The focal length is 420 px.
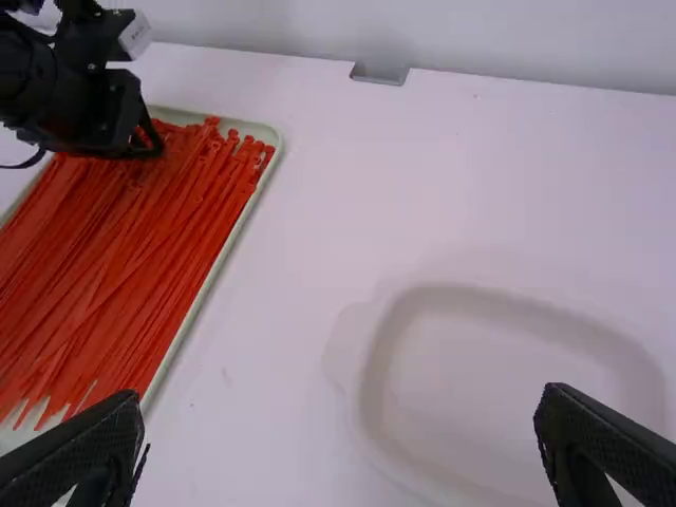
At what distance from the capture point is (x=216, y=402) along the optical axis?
322 millimetres

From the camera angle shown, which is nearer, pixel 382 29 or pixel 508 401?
pixel 508 401

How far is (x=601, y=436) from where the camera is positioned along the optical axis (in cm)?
7.2

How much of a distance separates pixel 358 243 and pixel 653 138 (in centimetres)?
28.9

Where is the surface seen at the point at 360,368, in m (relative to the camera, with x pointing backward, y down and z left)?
(-0.278, 0.073, -0.014)

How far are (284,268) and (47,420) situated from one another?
226 mm

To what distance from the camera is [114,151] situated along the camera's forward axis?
1.083ft

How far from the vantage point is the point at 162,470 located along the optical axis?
11.97 inches

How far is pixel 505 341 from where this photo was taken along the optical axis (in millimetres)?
309

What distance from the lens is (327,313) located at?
0.344 m

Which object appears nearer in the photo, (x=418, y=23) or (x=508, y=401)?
(x=508, y=401)

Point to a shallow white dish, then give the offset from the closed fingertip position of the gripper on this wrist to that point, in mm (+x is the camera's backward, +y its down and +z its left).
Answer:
(507,370), offset (-205, 47, -122)

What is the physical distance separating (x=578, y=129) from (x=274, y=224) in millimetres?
306

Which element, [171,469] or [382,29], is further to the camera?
[382,29]

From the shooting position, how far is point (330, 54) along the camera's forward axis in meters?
0.513

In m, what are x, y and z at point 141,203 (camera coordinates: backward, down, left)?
(-0.416, -0.056, 0.200)

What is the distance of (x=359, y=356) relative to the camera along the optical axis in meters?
0.281

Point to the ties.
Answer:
[117, 255]

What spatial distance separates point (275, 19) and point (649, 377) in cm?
51.5
